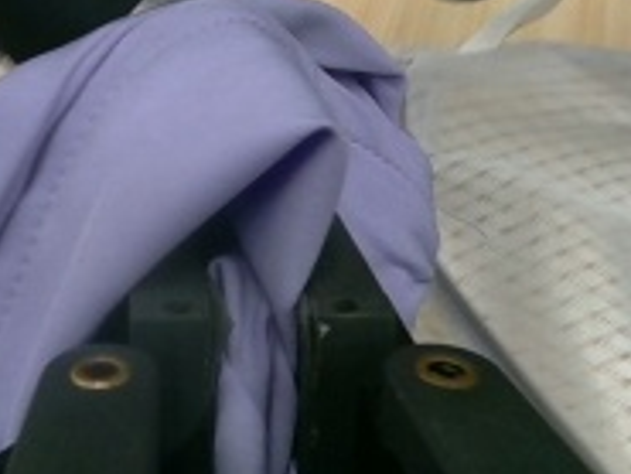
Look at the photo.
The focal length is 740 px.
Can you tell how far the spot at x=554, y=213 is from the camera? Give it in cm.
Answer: Estimated at 27.7 cm.
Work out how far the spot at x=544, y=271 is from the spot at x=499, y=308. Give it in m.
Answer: Approximately 0.023 m.
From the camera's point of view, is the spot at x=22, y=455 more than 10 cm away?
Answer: no
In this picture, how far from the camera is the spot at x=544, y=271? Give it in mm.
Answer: Roughly 263 mm.
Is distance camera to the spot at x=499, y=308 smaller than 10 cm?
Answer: no
